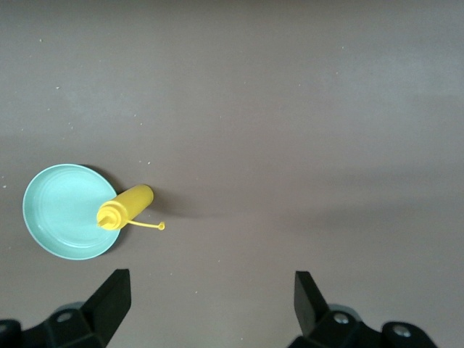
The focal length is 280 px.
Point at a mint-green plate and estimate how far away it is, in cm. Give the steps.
Pixel: (65, 195)
Opposite edges: (65, 163), (75, 259)
Size in pixels = √((75 - 65)² + (259 - 163)²) = 97 px
Real size ≈ 19.9 cm
Depth = focal length · real size / size in pixels = 280 · 19.9 / 97 = 57.4 cm
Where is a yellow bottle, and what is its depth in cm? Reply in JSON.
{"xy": [117, 213], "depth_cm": 42.3}
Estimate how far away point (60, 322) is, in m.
0.10
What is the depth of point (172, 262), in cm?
59.4
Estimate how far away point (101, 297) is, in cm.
12.0
